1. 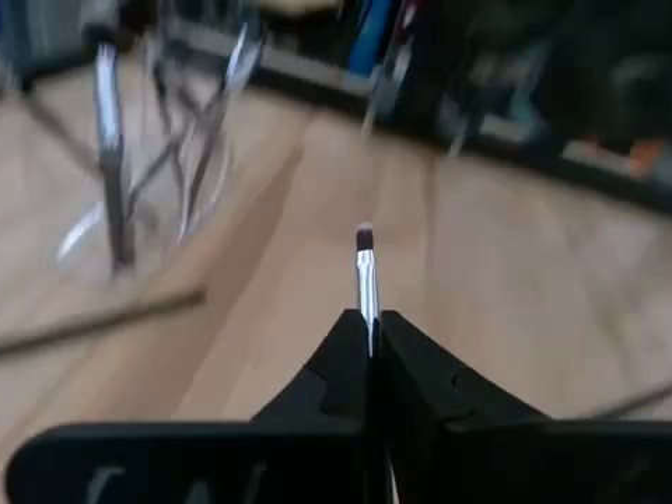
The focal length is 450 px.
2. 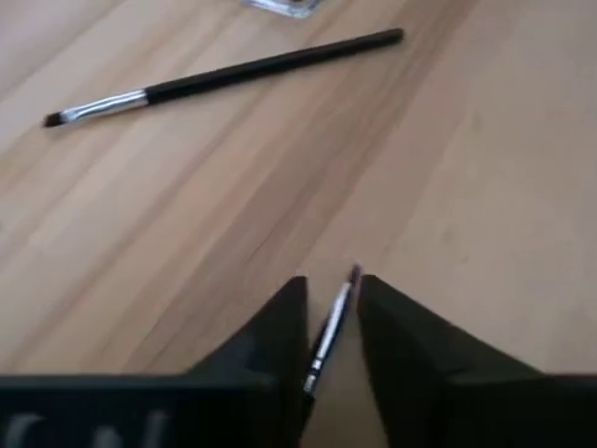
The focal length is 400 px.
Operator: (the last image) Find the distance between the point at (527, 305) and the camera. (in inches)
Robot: Approximately 3.8 inches
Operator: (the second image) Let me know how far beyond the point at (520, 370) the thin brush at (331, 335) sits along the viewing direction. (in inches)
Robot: Approximately 1.4 inches
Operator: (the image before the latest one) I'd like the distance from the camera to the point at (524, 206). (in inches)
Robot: Approximately 18.6 inches
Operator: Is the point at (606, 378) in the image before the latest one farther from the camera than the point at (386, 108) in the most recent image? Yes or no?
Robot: Yes
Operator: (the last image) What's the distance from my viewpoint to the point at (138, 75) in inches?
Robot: Approximately 5.4 inches
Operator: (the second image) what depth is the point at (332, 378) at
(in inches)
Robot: Approximately 3.6 inches
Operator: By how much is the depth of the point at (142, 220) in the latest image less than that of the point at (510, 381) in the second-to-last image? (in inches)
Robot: 5.9 inches
